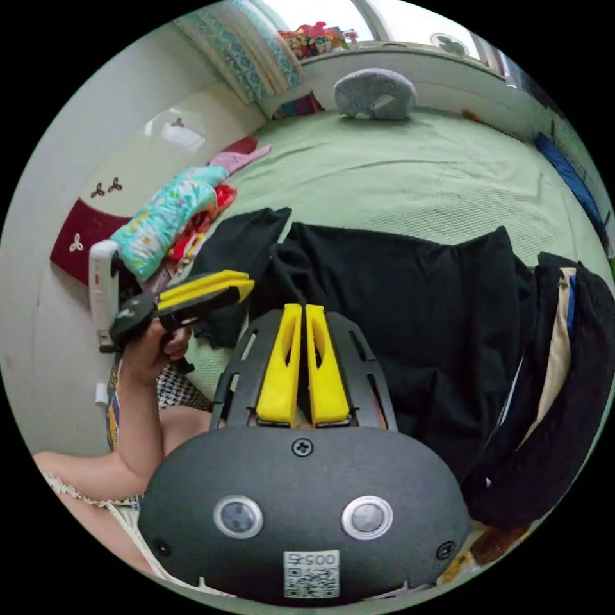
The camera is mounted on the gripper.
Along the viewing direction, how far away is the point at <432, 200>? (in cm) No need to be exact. 27 centimetres
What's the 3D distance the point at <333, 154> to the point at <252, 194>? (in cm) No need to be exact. 31 centimetres
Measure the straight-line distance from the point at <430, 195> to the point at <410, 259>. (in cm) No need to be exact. 19 centimetres
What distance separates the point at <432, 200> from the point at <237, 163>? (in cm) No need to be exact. 93 centimetres
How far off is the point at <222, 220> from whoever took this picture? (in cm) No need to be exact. 54 centimetres
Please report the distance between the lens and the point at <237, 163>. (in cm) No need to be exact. 70 centimetres
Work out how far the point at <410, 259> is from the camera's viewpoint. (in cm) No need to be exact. 25 centimetres
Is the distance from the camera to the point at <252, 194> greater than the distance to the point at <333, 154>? Yes
